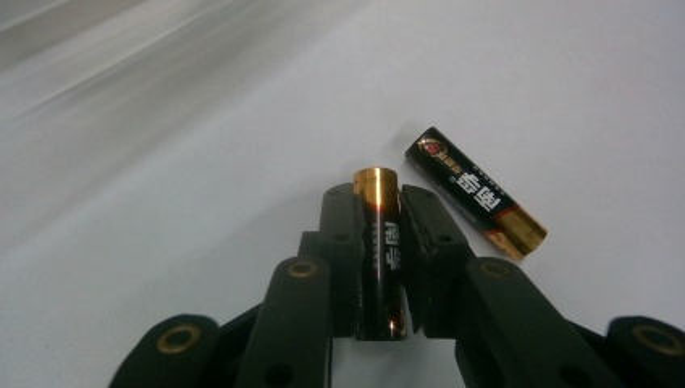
What would a ruler say the battery located at (x=462, y=181) is, lengthwise? (in cm) Round it. Answer in a sentence.
I make the battery located at (x=462, y=181) about 5 centimeters.
The battery located at (x=462, y=181) less wide than 3 centimeters?
Yes.
